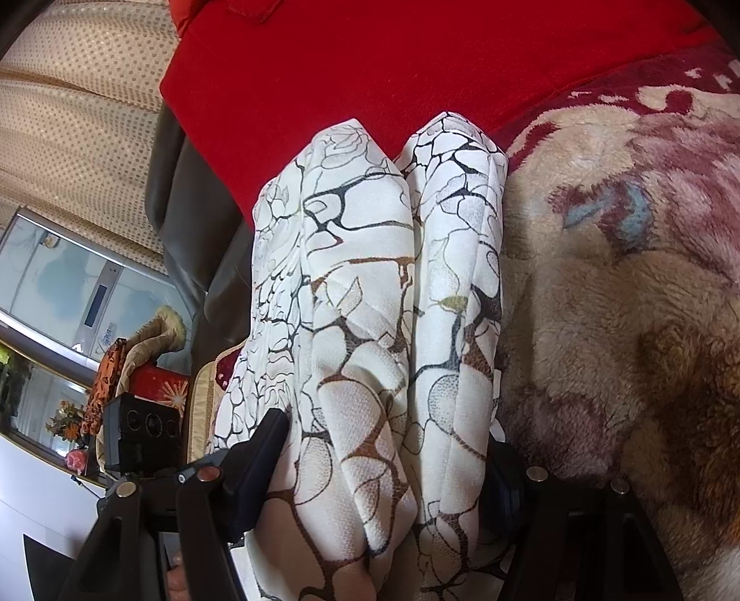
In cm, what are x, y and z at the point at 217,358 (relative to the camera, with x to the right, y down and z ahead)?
(-42.8, 15.6, 76.9)

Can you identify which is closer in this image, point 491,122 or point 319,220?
point 319,220

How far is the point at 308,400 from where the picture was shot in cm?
8.6

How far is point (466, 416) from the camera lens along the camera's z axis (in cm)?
7.8

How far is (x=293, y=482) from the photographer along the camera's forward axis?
0.247ft

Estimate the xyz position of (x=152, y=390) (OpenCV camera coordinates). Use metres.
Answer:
(-0.616, 0.239, 0.676)

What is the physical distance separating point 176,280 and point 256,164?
2.794ft

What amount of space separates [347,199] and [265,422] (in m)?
0.09

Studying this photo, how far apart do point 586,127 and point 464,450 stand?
0.17m

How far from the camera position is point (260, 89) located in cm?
32.8

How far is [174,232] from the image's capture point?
0.70 meters

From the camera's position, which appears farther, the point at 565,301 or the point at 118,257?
the point at 118,257

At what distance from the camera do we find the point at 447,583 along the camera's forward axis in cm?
5.8

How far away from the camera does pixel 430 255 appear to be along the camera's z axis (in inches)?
4.16

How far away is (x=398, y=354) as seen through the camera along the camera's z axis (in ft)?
0.30

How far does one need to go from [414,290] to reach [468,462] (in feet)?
0.19

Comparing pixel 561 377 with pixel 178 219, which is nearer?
pixel 561 377
